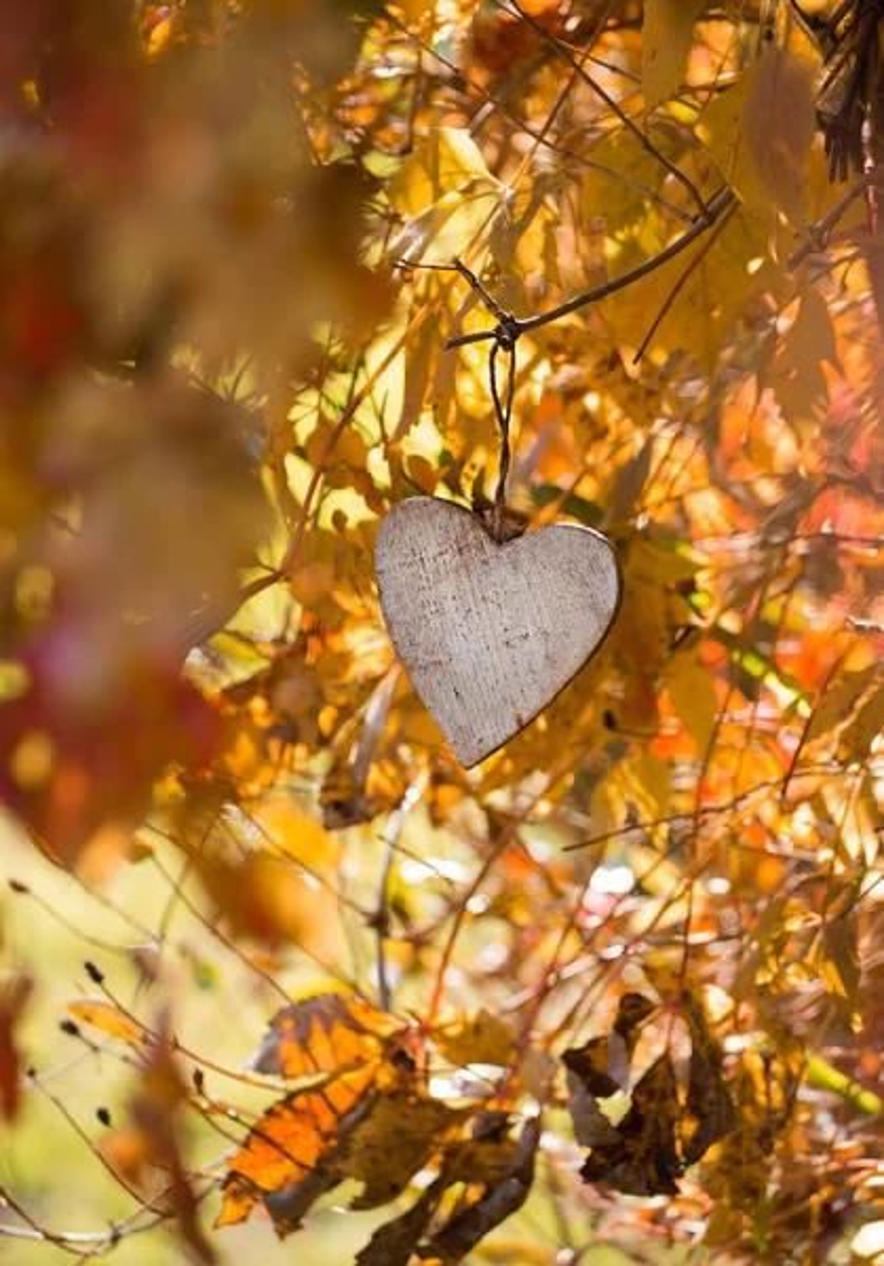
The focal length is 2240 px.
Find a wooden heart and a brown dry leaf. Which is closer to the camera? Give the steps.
Wooden heart: at (490, 617), depth ≈ 74.7 cm
Brown dry leaf: at (336, 1144), depth ≈ 92.5 cm
Comparison: 74.7 < 92.5
Closer to the camera: wooden heart
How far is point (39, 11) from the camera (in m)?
0.601
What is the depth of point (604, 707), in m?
0.937
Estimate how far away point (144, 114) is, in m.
0.613
